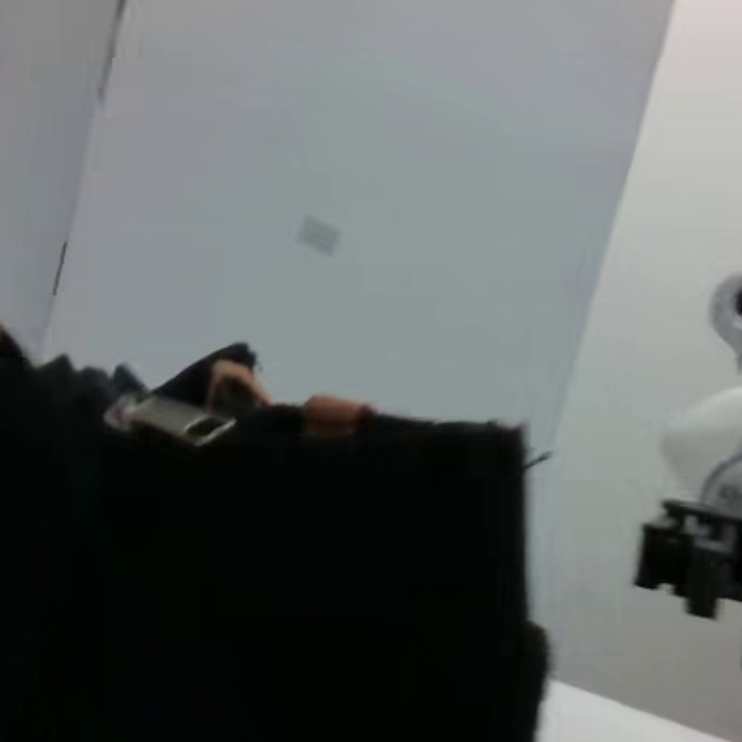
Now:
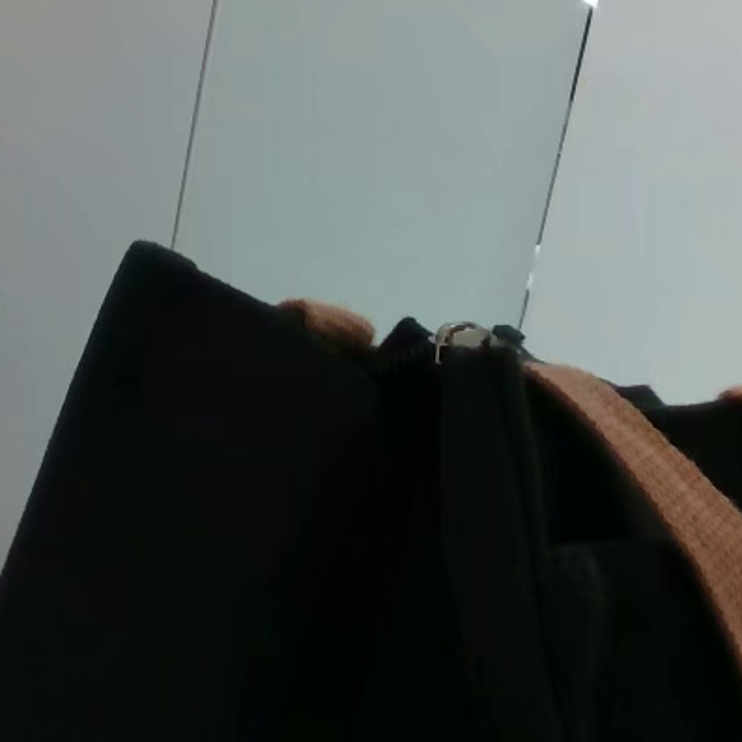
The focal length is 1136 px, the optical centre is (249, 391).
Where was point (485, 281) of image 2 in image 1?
[15, 228]
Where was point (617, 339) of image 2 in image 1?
[139, 292]
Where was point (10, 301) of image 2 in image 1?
out of view
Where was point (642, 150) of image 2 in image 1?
[164, 115]
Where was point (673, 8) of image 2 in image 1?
out of view
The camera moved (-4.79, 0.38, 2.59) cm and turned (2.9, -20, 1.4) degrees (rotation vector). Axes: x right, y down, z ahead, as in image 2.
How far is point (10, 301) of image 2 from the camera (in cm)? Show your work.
Match in image 1: out of view, so can't triangulate
Estimated depth ≈ 54.9 cm
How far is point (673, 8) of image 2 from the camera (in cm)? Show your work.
Match in image 1: out of view, so can't triangulate
Estimated depth ≈ 82.8 cm
